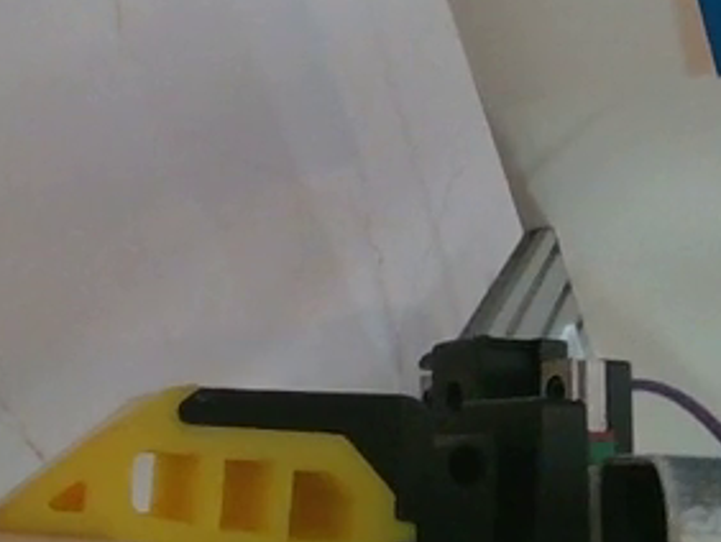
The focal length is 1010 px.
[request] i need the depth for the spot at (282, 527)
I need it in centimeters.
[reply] The camera is 15.3 centimeters from the spot at (282, 527).
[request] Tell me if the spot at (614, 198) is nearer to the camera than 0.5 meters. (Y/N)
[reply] N
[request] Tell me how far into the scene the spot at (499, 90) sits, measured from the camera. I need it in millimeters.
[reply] Close to 704 millimeters.
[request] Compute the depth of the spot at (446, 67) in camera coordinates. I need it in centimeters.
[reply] I'd say 61.5 centimeters.
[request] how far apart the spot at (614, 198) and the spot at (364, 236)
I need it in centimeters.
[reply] approx 28.1 centimeters
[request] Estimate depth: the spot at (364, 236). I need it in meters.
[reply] The camera is 0.490 meters from the spot at (364, 236).
